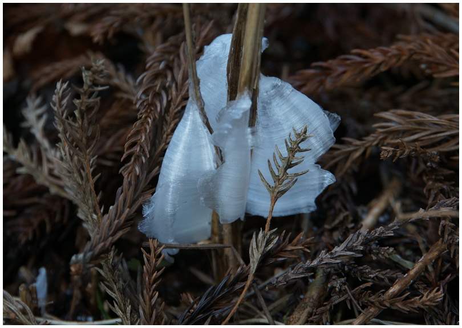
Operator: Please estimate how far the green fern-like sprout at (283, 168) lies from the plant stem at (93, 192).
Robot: 0.063 m
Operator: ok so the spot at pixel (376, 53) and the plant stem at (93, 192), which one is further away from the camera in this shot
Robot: The spot at pixel (376, 53)
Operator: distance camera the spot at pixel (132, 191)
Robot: 0.170 m
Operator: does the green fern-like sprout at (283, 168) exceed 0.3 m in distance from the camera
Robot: No
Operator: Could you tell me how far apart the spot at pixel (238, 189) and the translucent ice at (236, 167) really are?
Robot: 0.008 m
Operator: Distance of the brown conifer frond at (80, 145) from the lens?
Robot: 0.175 m
